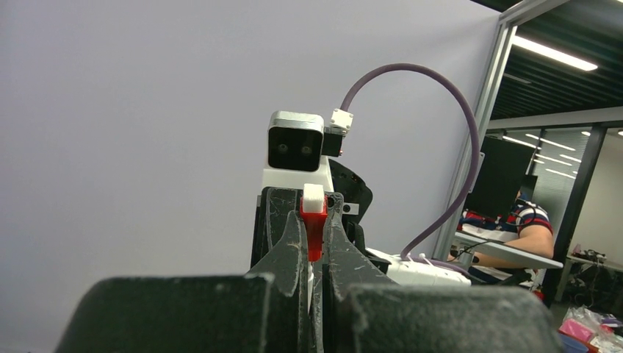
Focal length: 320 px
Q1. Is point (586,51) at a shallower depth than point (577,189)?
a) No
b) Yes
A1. b

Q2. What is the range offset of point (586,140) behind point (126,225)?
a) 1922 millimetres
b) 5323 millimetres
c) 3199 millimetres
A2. c

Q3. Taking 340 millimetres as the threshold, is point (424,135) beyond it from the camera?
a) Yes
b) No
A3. a

